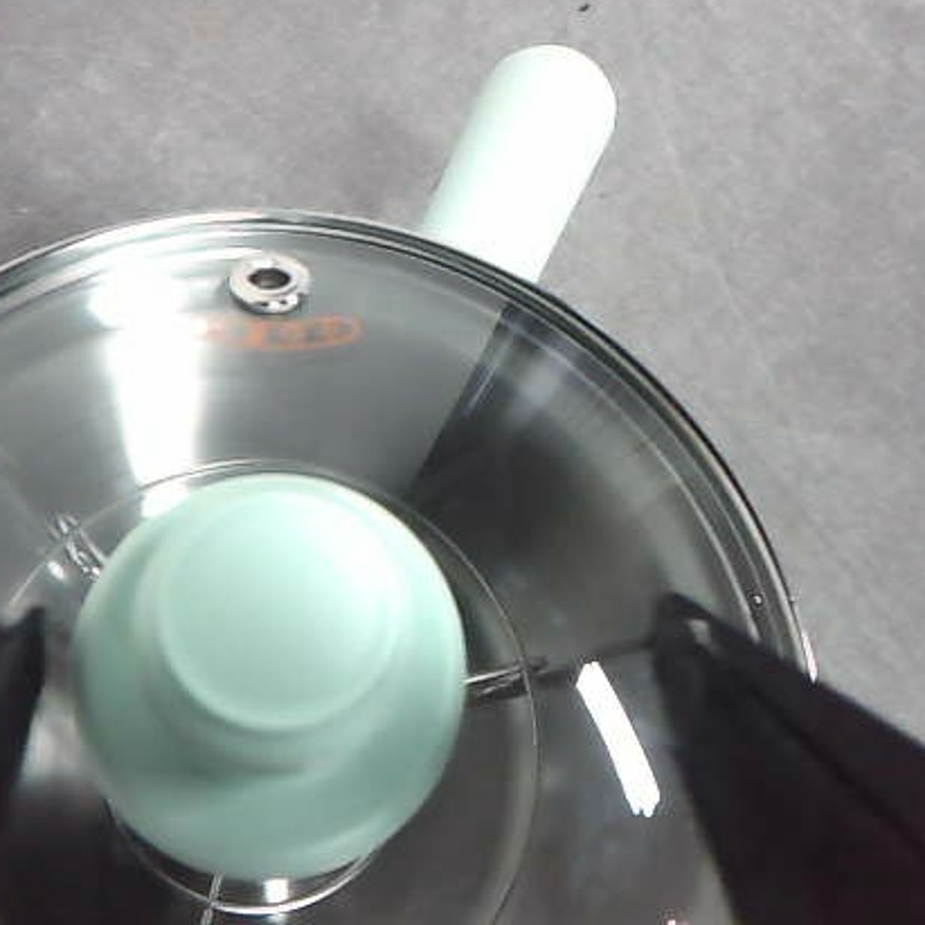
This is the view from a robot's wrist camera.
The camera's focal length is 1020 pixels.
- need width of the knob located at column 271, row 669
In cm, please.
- roughly 5cm
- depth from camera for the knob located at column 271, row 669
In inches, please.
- About 4in from the camera.
